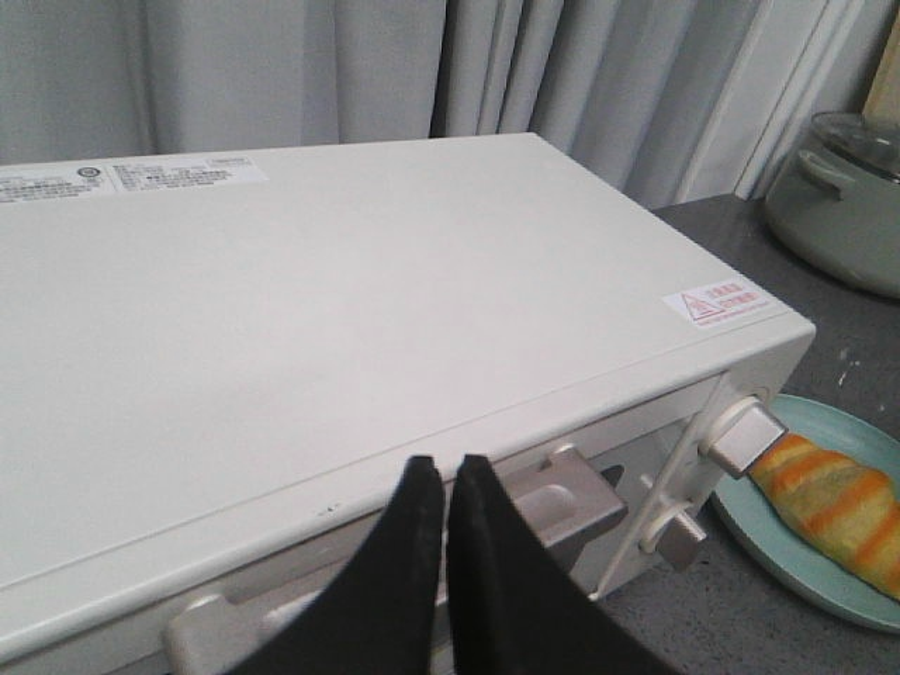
Input: Say how the jaws should travel, in their own frame, to arrive at the pale mint-green plate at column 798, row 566. Use a full sentence.
Output: In the end effector's own frame, reaching the pale mint-green plate takes a move of 222mm to the right, 233mm down and 255mm forward.
Input: I'm aiming for the bread: left or right from here? Use a full sentence.
Output: With respect to the fingers, the bread is located on the right.
Input: How far is the bread beyond where the jaws currently end, along the gripper axis? Use a full sentence.
Output: The approach depth from the fingertips to the bread is about 274mm.
